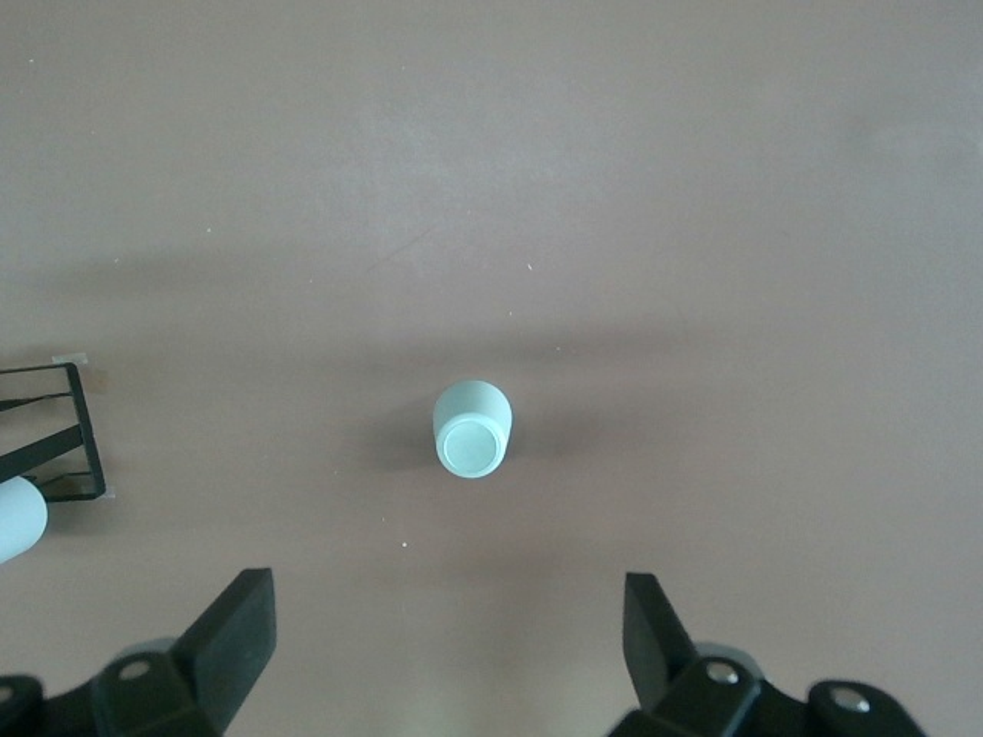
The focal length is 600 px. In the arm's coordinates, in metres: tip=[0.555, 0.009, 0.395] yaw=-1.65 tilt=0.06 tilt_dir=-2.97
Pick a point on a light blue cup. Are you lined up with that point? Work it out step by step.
Light blue cup: pixel (472, 413)
Spot straight below the gripper: (473, 361)
Offset right in the image: about -0.001 m
Offset up in the image: about -0.031 m
Image right, in the arm's axes = (cos(yaw), sin(yaw)) = (cos(-1.65), sin(-1.65)) = (-0.079, -0.997)
Image up, in the arm's axes = (-sin(yaw), cos(yaw)) = (0.997, -0.079)
Move = offset right * image right + offset up * image up = -0.001 * (-0.079, -0.997) + (-0.031) * (0.997, -0.079) = (-0.031, 0.003) m
Goal = tip + move = (0.555, 0.009) + (-0.031, 0.003) = (0.524, 0.012) m
Distance to move = sqrt((-0.031)^2 + 0.003^2) = 0.031 m
Lined up (within 0.02 m)? 0.031 >= 0.02, so no
